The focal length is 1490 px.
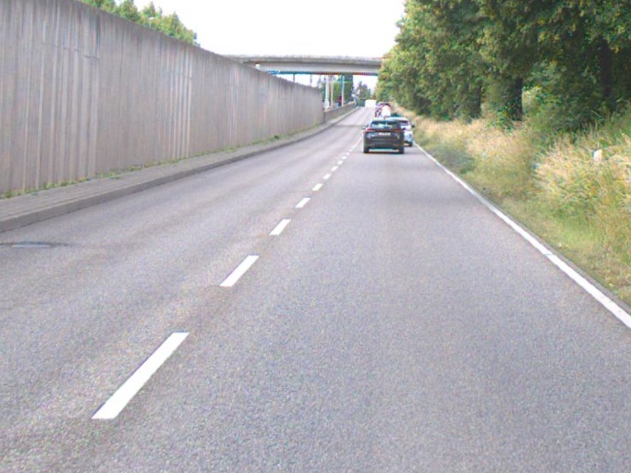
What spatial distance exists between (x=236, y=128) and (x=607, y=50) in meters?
32.4

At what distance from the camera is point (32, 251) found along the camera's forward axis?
1724 centimetres

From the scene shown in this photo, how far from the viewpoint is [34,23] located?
24.9 meters

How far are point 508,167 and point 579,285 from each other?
20.6 metres

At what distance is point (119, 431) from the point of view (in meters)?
7.42

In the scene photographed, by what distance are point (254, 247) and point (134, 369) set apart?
8.66 metres

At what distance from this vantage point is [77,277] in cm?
1453

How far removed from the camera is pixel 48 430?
293 inches

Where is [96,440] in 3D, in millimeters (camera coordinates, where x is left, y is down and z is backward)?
(1033, 918, -7290)

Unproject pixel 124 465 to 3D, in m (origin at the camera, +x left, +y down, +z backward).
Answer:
(0.85, 0.96, -6.82)

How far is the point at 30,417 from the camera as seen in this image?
7802 millimetres

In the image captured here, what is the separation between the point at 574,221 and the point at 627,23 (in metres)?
6.83

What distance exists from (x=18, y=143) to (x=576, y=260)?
11.1 m

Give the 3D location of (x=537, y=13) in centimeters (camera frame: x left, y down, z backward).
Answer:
(-406, -389, -2698)

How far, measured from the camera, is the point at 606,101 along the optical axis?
28136 mm

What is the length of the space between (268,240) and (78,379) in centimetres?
983

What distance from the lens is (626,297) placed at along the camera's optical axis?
12985 mm

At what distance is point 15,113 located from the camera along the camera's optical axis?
23.8 m
